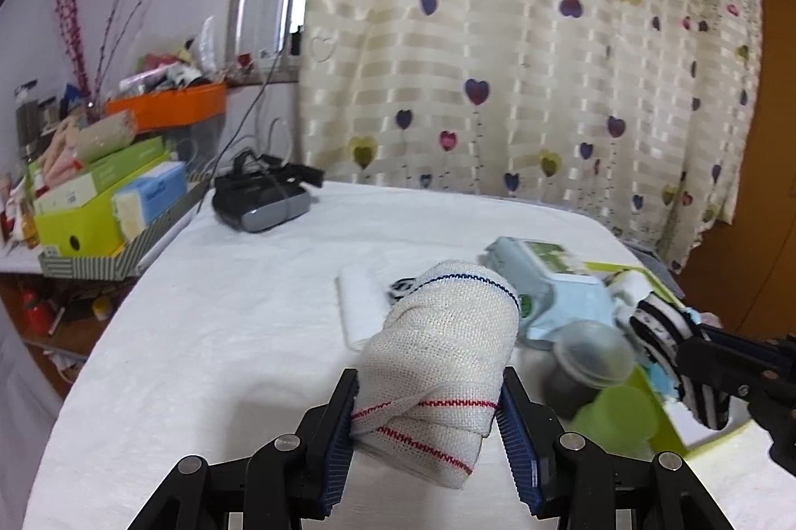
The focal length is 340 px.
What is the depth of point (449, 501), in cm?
18.9
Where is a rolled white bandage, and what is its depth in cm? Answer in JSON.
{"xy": [444, 349], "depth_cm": 9.6}
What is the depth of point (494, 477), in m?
0.206
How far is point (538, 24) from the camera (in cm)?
56.1
